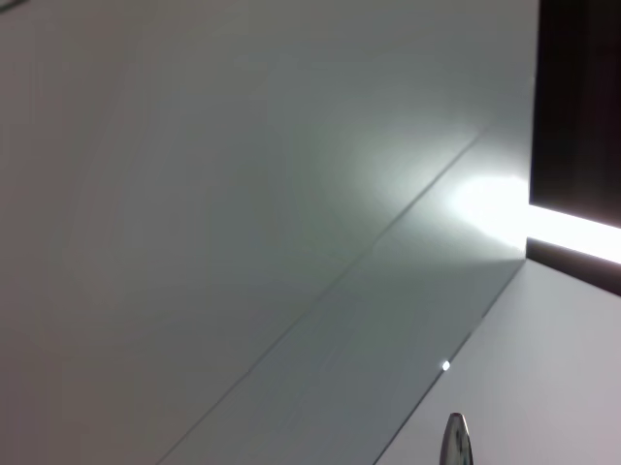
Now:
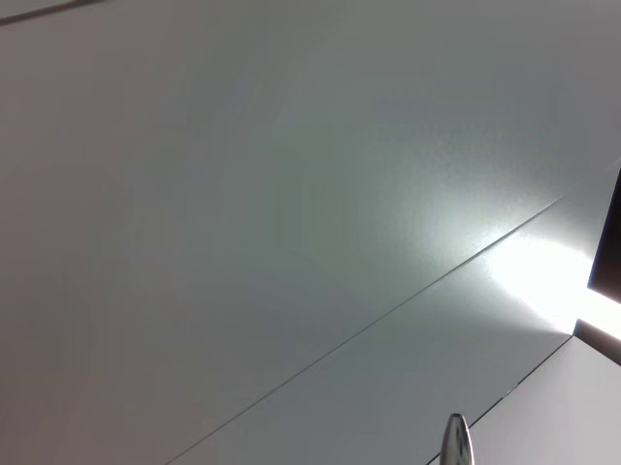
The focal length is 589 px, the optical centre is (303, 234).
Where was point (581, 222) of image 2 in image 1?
[508, 149]
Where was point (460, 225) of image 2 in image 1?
[388, 179]
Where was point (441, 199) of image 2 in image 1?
[363, 158]
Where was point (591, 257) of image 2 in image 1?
[526, 178]
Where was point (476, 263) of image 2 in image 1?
[413, 211]
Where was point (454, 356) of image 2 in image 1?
[415, 304]
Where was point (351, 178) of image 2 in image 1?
[267, 158]
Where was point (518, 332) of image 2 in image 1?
[472, 267]
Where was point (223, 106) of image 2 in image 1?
[113, 115]
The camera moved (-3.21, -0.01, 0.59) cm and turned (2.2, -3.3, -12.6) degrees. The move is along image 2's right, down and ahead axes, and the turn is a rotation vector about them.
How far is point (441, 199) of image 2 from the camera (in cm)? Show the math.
Match in image 1: (363, 158)
Lens distortion: small
Without the rotation = (363, 158) rotated by (-2.2, 3.3, 12.6) degrees = (410, 199)
Disparity in x = 410 - 441 = -31 px
Pixels from centre = 410 - 303 = 107 px
Depth = (focal length * move right - pixels from centre * move ahead) / disparity = (589 * (-3.21) - 107 * 0.59) / (-31) = (-1890.69 - 63.13) / (-31) = -1953.82 / (-31) = 63.0 cm
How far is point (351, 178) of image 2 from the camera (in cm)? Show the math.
Match in image 1: (267, 158)
Lens distortion: small
Without the rotation = (267, 158) rotated by (-2.2, 3.3, 12.6) degrees = (316, 179)
Disparity in x = 316 - 351 = -35 px
Pixels from centre = 316 - 303 = 13 px
Depth = (focal length * move right - pixels from centre * move ahead) / disparity = (589 * (-3.21) - 13 * 0.59) / (-35) = (-1890.69 - 7.67) / (-35) = -1898.36 / (-35) = 54.2 cm
